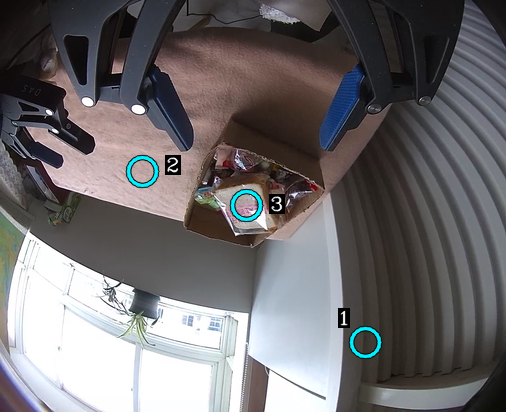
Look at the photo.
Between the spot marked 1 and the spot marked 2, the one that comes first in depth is the spot marked 1.
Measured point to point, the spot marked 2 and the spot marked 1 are 494 millimetres apart.
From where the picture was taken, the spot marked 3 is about 299 millimetres away.
